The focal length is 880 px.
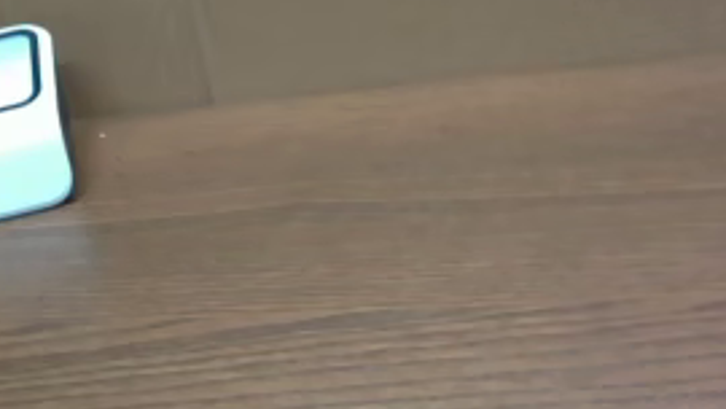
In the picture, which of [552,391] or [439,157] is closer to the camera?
[552,391]

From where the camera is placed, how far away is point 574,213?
469 millimetres

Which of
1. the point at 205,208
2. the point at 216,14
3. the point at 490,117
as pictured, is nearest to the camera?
the point at 205,208

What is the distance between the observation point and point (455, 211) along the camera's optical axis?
0.48 meters

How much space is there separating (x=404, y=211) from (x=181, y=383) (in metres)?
0.16

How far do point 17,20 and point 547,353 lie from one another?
17.98 inches

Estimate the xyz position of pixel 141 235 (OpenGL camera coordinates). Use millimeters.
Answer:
(-128, -18, -494)

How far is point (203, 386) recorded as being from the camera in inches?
15.01

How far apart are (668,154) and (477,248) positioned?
0.439 feet

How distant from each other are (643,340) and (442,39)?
0.29 meters

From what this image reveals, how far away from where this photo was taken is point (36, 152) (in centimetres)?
51.0

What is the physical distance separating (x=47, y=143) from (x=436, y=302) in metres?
0.26

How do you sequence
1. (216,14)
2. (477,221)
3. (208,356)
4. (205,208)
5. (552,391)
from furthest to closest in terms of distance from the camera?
1. (216,14)
2. (205,208)
3. (477,221)
4. (208,356)
5. (552,391)

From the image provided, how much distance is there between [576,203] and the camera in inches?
18.73

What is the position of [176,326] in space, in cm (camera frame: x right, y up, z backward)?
(-9.1, -5.9, -41.9)

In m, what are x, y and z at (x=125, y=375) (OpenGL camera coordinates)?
(-0.108, -0.078, -0.391)

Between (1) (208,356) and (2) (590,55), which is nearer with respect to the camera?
(1) (208,356)

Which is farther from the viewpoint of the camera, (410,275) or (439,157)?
(439,157)

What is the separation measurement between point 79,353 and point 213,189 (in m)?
0.15

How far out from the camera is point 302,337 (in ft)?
1.32

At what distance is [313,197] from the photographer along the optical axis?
510mm

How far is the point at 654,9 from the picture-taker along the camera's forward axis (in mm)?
597

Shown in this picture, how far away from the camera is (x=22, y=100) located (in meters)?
0.52
